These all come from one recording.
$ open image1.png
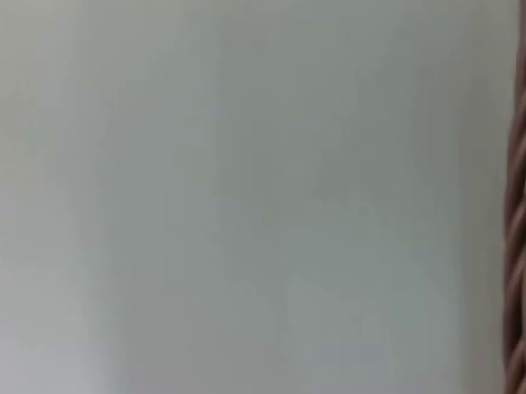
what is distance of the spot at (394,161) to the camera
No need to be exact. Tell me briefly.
Somewhere near 23 cm.
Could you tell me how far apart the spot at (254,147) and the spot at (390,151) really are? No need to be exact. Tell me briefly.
I'd say 4 cm.
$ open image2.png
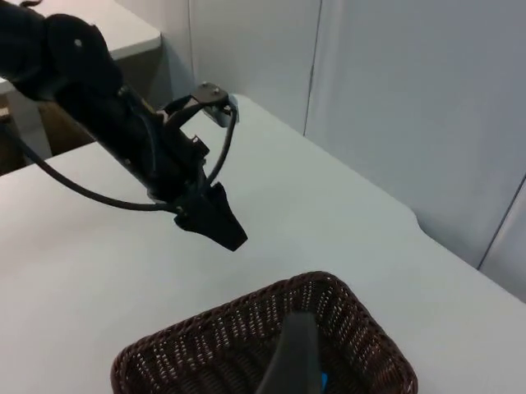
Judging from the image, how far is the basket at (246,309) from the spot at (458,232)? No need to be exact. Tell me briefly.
Just about 39 cm.
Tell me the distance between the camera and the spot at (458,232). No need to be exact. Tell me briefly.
Its depth is about 79 cm.
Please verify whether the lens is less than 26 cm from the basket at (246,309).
No.
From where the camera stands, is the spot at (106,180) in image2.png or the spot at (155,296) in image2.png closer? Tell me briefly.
Going with the spot at (155,296) in image2.png.
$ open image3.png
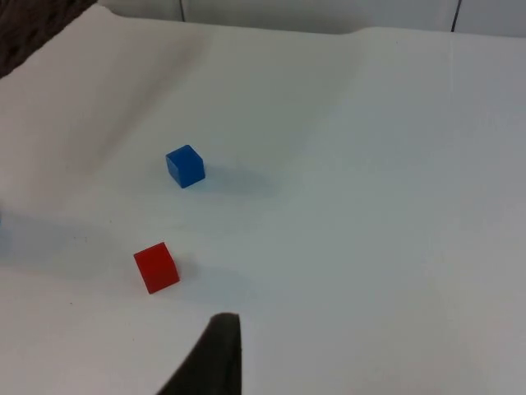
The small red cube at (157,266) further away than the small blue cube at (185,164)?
No.
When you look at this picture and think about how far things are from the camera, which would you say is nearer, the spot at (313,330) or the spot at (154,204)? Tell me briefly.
The spot at (313,330), by the look of it.
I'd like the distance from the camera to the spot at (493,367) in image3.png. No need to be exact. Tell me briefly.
The depth is 40 cm.
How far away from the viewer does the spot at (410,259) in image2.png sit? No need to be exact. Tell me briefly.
76 cm or so.
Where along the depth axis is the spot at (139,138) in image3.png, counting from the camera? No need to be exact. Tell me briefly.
Around 59 cm.
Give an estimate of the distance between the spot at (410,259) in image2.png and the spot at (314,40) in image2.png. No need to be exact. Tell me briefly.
Roughly 40 cm.
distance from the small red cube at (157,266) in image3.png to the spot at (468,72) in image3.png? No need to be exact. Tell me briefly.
Close to 47 cm.
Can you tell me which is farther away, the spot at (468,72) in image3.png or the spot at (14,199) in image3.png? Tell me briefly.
The spot at (468,72) in image3.png.
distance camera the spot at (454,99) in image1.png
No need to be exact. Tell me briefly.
The depth is 23 cm.
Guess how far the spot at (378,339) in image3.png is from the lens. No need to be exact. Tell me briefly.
Somewhere near 42 cm.
